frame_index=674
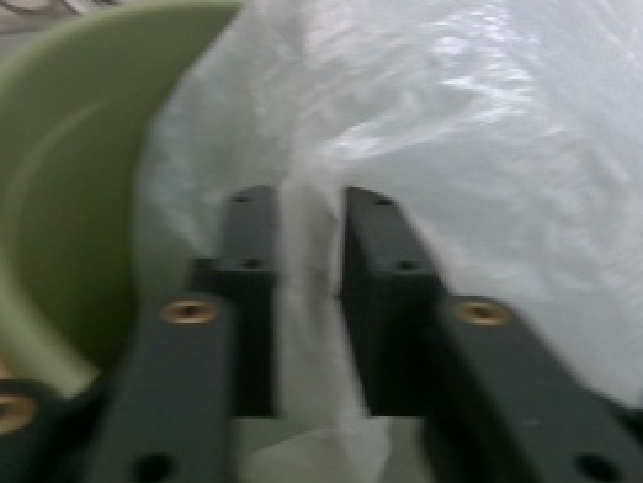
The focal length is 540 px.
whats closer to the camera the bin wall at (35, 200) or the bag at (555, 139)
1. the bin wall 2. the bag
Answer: 2
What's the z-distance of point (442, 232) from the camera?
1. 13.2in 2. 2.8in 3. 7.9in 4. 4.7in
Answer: 4
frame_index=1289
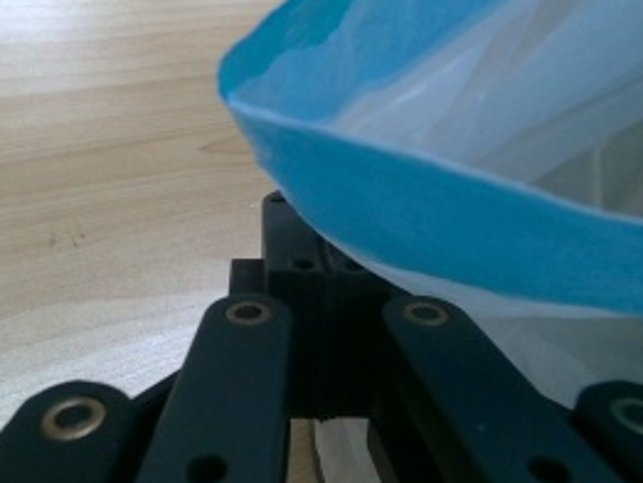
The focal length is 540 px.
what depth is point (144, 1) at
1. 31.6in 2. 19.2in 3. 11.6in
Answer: 3
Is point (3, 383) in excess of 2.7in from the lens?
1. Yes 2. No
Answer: 1
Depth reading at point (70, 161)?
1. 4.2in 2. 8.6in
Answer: 2
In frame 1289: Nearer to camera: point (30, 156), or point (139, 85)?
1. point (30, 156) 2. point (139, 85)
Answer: 1
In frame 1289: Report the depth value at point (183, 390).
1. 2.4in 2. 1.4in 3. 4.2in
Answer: 1
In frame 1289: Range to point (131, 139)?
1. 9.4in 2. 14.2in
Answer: 1
